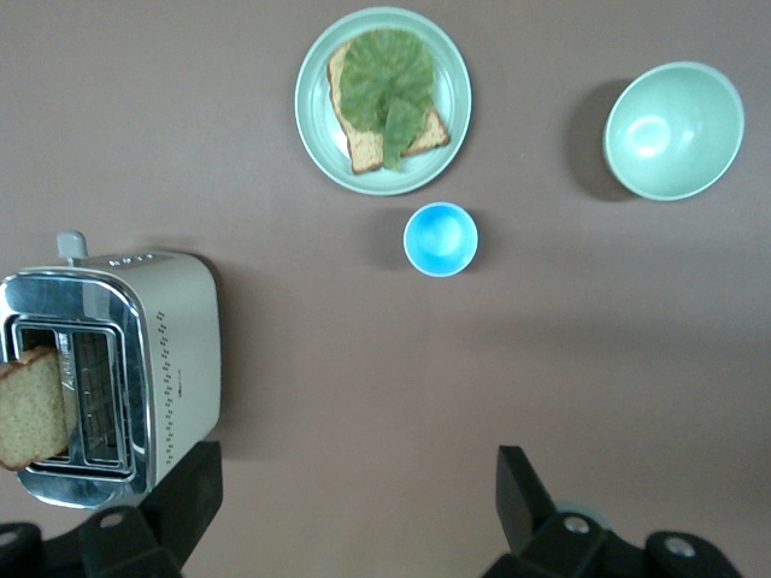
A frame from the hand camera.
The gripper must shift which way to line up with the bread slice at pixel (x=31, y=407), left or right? left
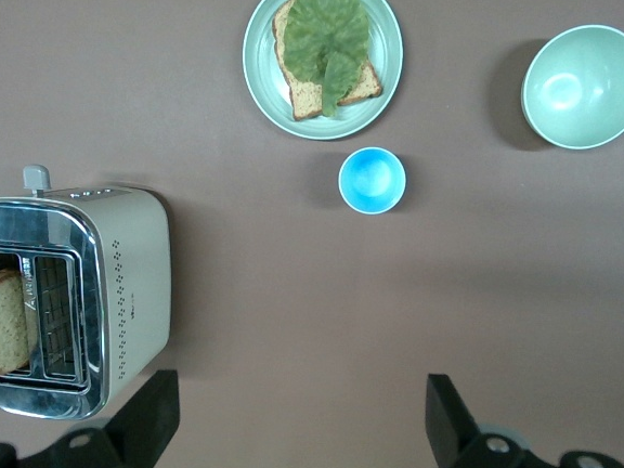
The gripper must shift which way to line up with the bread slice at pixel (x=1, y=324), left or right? left
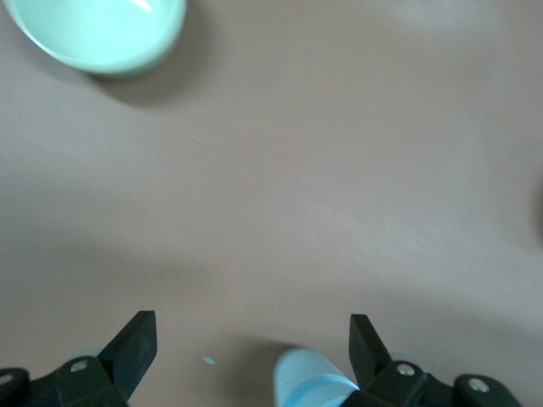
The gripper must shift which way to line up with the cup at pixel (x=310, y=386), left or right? right
